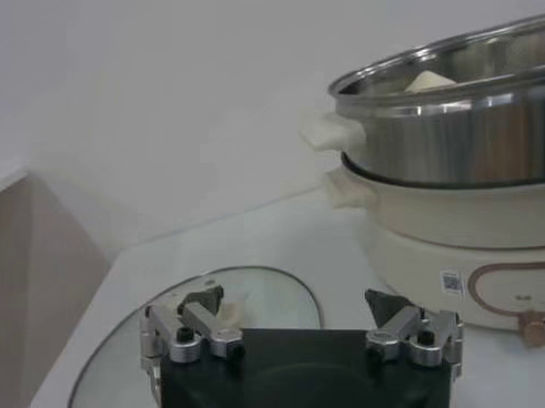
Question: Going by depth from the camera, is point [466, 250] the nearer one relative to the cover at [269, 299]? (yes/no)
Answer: Yes.

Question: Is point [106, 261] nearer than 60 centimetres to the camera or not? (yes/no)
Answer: No.

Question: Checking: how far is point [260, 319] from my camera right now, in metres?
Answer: 0.43 metres or so.

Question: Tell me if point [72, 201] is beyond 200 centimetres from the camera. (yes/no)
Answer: No.

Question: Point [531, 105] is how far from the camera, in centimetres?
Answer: Its depth is about 22 centimetres.

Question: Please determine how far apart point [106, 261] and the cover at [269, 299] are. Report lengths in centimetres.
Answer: It's about 43 centimetres.

